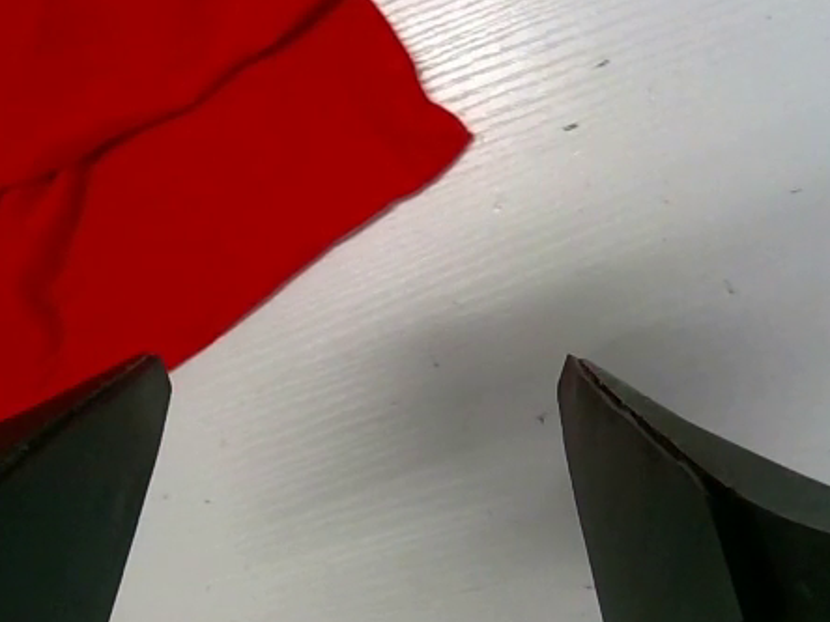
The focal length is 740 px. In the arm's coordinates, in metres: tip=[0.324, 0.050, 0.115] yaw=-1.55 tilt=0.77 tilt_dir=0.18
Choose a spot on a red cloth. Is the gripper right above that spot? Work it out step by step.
Red cloth: pixel (103, 88)
Going straight down, the gripper lands at: (420, 304)
Error right in the picture ≈ -0.109 m
Error up in the picture ≈ 0.073 m
Picture right, in the arm's axes = (cos(yaw), sin(yaw)) = (cos(-1.55), sin(-1.55)) = (0.021, -1.000)
Picture up, in the arm's axes = (-sin(yaw), cos(yaw)) = (1.000, 0.021)
Move = error right · picture right + error up · picture up = -0.109 · (0.021, -1.000) + 0.073 · (1.000, 0.021) = (0.071, 0.111) m
Target = tip + move = (0.324, 0.050) + (0.071, 0.111) = (0.395, 0.161) m
Length of the move = √(0.071² + 0.111²) = 0.132 m
Lined up (within 0.02 m)? 0.132 ≥ 0.02, so no
